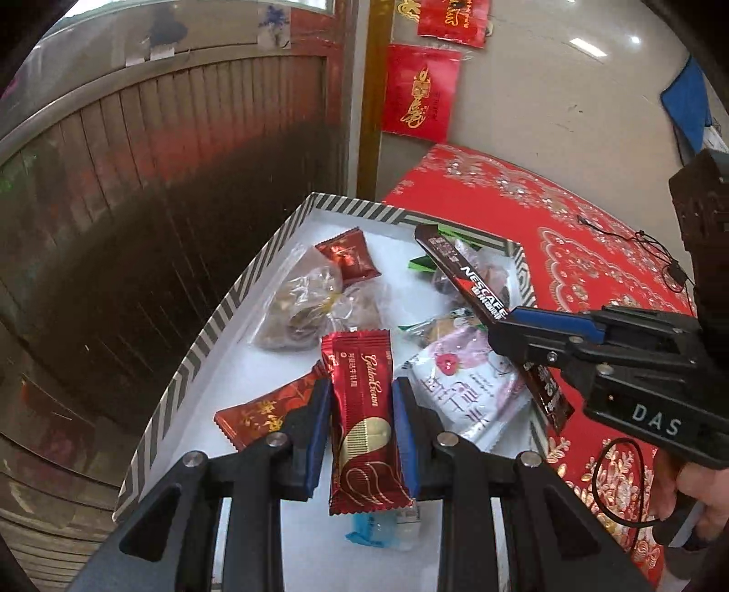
The camera is separated from the striped box near (237, 314) by 19.1 cm.
The distance between the camera and the red wafer packet near (365, 419) comes out to 11.1 cm.
Seen from the camera, the spot at (531, 356) lies at a depth of 11.0 cm.
Of the spot at (340, 145) and the spot at (308, 266), the camera is farther from the spot at (340, 145).
Measured from the camera, the spot at (178, 140) is 21.5 cm away.
In camera coordinates, the spot at (475, 461) has a depth of 6.6 cm.
Relative to the camera, the spot at (208, 279) sits at a depth of 35.7 cm.
